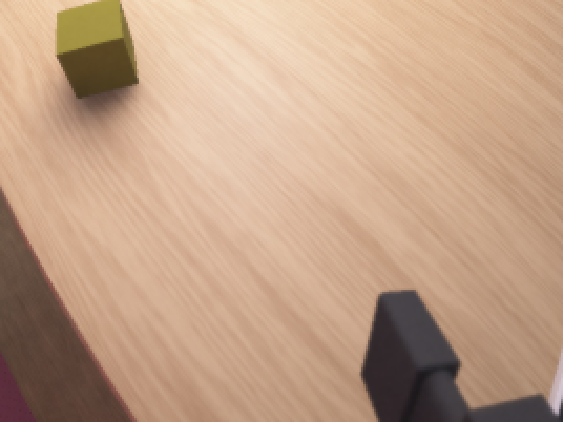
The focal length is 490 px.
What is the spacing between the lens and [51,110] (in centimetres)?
20.6

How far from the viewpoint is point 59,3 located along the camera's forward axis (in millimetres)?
241

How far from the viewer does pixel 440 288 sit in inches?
6.72

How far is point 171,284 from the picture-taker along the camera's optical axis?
0.558 ft

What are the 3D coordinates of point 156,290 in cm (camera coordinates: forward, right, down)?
(16.9, -4.4, 2.9)

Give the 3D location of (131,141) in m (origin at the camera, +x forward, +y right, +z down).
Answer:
(0.197, -0.062, -0.029)

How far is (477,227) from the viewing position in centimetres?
18.1

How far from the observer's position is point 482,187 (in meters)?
0.189

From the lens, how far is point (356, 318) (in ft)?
0.544

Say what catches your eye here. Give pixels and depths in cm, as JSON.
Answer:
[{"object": "cube", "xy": [95, 47], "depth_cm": 18.5}]

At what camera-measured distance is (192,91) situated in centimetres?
21.0
